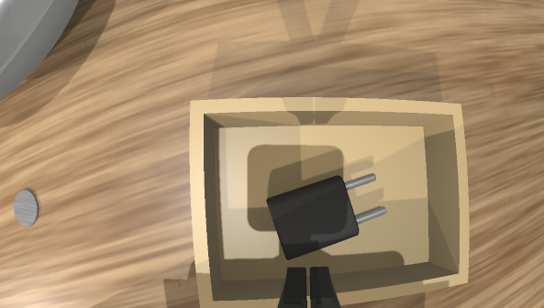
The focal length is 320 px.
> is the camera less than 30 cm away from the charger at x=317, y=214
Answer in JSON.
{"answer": true}
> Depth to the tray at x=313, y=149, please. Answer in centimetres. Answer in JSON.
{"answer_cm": 17.0}
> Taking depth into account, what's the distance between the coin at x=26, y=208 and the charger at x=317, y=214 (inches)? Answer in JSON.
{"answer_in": 7.2}
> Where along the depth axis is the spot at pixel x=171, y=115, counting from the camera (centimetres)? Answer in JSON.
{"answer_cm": 17.3}
